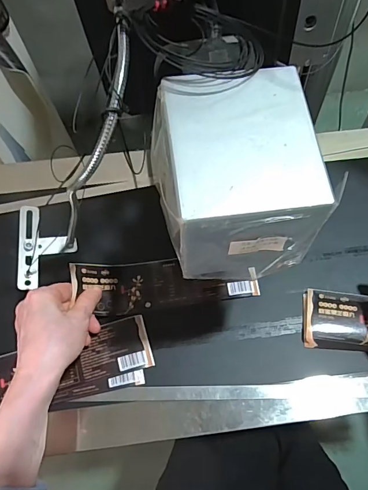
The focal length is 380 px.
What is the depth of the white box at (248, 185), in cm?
28.0
